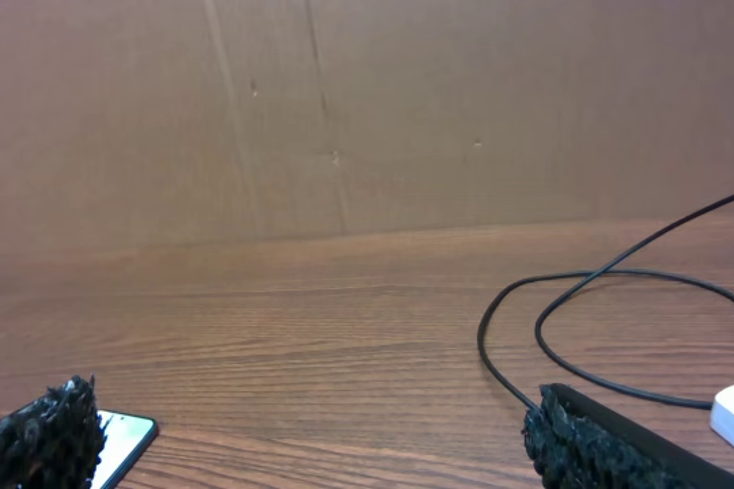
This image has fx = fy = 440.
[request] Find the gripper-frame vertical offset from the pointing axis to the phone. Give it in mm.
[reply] 218 down
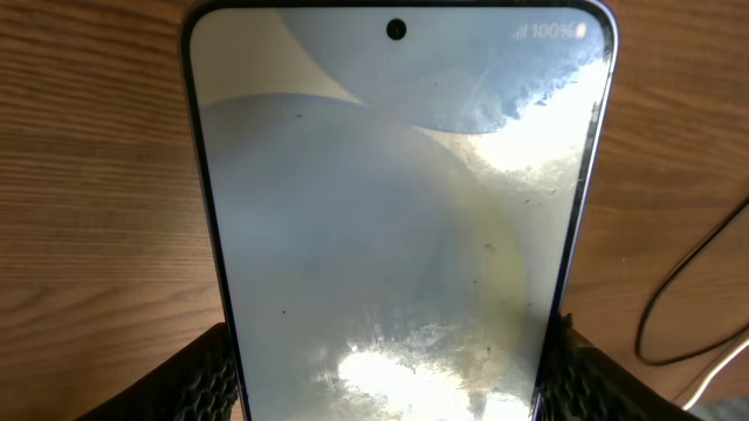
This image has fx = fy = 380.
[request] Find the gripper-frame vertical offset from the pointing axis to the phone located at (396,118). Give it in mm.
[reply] 56 up
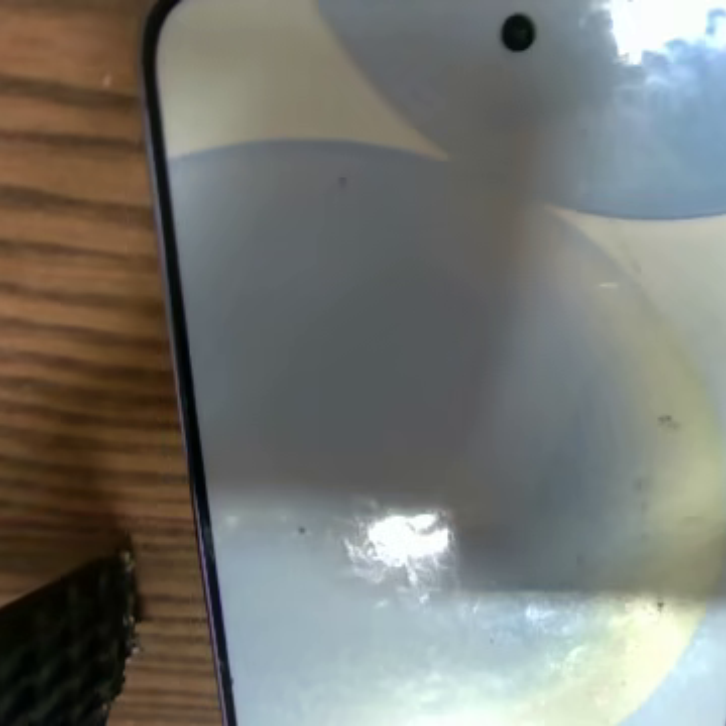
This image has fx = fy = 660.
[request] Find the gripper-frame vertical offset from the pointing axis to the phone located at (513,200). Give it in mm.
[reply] 56 up
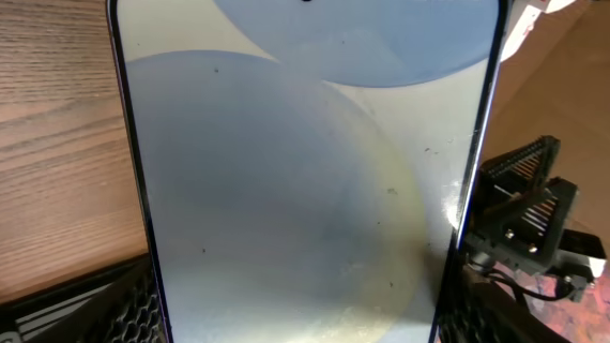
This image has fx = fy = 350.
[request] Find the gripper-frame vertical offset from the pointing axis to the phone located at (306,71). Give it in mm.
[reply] 56 up
